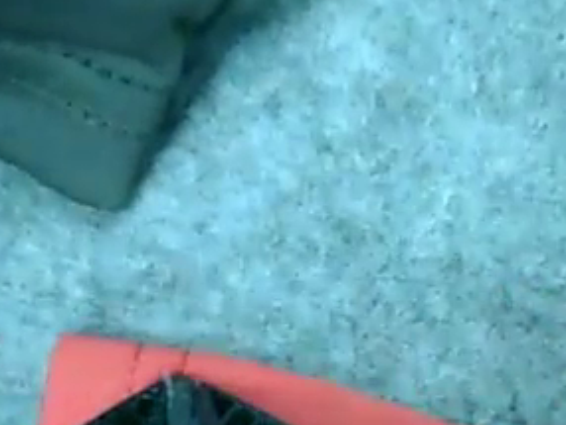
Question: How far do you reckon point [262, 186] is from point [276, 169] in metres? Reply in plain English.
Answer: The segment joining point [262, 186] and point [276, 169] has a length of 0.003 m.

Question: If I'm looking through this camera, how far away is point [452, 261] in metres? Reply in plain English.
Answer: Looking through the camera, point [452, 261] is about 0.124 m away.

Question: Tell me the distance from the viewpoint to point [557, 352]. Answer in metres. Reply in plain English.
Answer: From where the picture was taken, point [557, 352] is about 0.126 m away.

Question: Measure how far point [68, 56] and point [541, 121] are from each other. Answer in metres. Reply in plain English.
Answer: Point [541, 121] lies at a distance from point [68, 56] of about 0.064 m.

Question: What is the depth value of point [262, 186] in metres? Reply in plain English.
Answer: Point [262, 186] sits 0.121 m from the camera.

